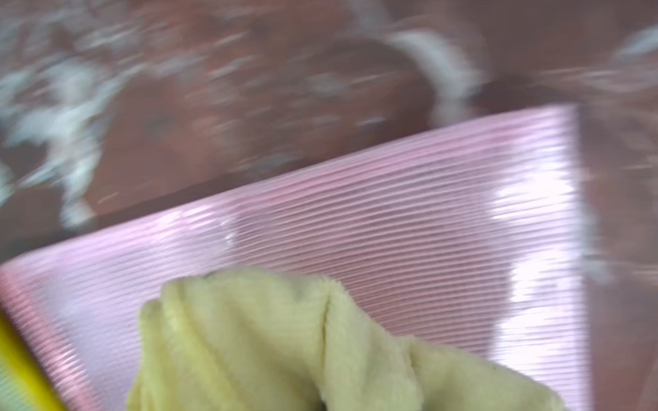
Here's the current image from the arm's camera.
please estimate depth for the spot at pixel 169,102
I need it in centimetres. ~13.4cm
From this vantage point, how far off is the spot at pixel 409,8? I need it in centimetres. ~10.8cm
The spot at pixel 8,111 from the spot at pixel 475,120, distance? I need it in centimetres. ~18.5cm
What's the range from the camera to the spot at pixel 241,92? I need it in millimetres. ~127mm
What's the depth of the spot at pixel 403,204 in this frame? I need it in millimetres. ~124mm
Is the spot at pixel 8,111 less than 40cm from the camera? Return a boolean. True
